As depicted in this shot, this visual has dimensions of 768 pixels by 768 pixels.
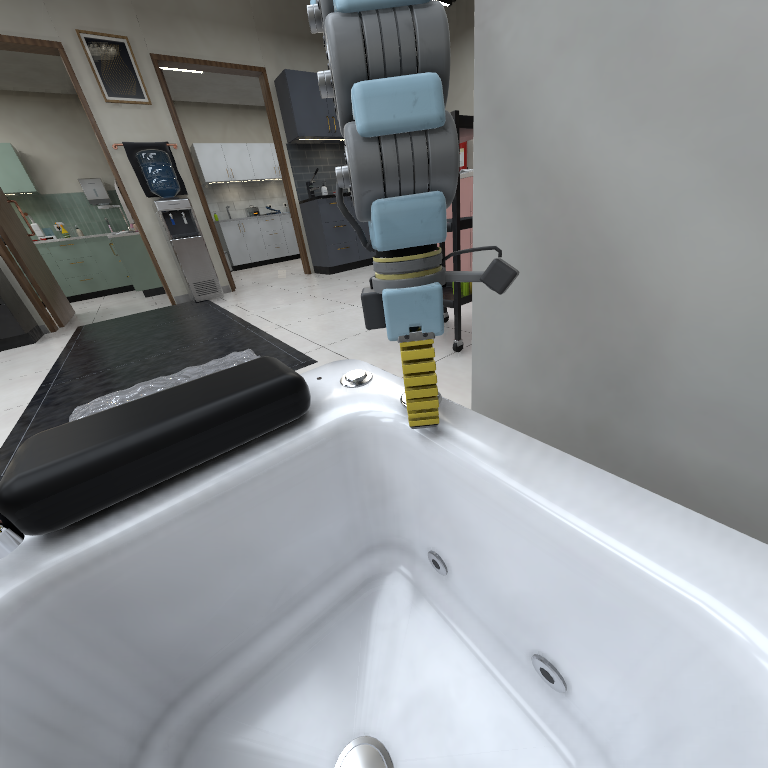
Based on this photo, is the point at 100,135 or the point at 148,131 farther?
the point at 148,131

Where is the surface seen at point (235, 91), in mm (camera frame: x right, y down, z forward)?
(-2471, -4867, 5216)

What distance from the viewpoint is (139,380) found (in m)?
1.62

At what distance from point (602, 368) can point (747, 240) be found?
0.23 metres

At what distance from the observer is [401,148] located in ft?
0.74

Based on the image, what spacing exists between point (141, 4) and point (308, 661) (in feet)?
15.72

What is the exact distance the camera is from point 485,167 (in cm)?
58.1

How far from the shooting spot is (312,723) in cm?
32.3

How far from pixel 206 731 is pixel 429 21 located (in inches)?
25.85

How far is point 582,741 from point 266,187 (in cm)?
795.3

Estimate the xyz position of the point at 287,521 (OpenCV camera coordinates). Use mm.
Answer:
(-109, 156, 355)

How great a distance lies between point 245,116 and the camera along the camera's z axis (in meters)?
5.86

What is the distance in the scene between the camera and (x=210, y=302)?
338.1cm

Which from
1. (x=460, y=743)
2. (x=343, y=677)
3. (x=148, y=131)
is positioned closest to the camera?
(x=460, y=743)

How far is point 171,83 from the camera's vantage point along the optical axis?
4667 millimetres

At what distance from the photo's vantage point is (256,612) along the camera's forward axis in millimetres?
363

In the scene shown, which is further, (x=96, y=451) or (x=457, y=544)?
(x=457, y=544)

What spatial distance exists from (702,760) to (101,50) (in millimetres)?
4721

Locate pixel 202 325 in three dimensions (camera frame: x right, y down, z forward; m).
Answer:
(-1.449, -0.467, 2.502)

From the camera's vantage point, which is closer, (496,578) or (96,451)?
(96,451)

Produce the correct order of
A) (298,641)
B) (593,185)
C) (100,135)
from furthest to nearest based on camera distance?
(100,135) > (593,185) > (298,641)

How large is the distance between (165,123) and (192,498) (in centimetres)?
429.0

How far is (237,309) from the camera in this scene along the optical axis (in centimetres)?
288.3
